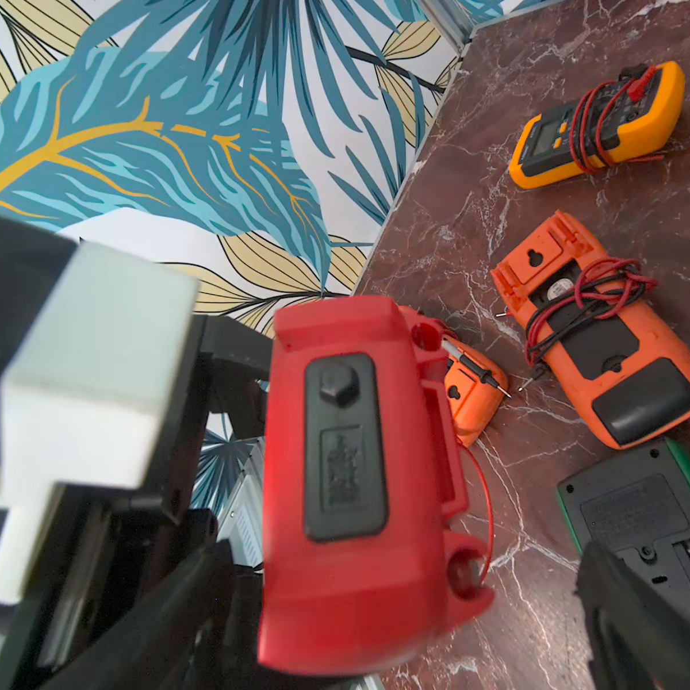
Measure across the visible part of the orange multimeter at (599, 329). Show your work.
Real size: about 16.7 cm
Opposite edges: (521, 243), (682, 421)
Size in pixels = sqrt((682 - 521)^2 + (421 - 243)^2) = 240 px
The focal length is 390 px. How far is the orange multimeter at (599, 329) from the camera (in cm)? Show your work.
Distance from the camera = focal length * real size / size in pixels = 390 * 16.7 / 240 = 27.1 cm
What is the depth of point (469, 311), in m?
0.436
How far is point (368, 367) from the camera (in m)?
0.096
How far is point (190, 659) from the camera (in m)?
0.081
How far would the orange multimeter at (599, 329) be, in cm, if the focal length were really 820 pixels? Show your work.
Distance from the camera = focal length * real size / size in pixels = 820 * 16.7 / 240 = 57.1 cm
